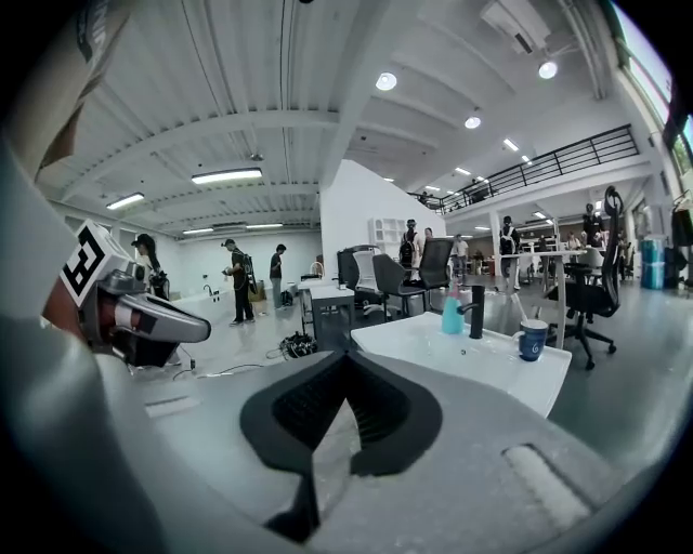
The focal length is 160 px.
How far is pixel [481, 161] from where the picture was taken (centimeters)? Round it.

476

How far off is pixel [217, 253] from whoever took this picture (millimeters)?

4514

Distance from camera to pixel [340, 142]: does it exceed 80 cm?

yes

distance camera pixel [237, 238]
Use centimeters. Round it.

470

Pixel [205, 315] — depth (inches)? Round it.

110

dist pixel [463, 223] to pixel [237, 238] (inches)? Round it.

316

